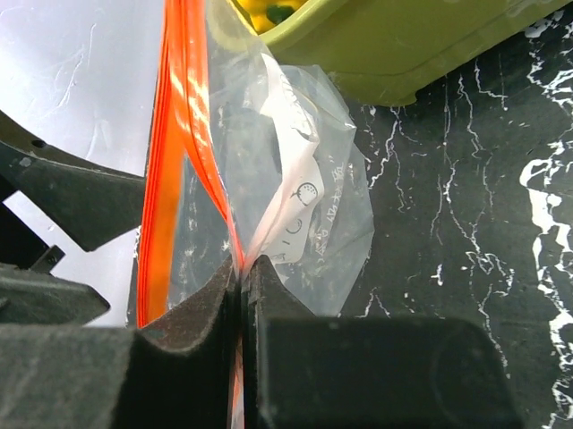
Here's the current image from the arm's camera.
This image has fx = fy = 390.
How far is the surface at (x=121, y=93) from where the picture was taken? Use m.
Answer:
0.672 m.
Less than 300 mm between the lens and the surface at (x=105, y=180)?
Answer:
Yes.
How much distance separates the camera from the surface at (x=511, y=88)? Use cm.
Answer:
29.6 cm.
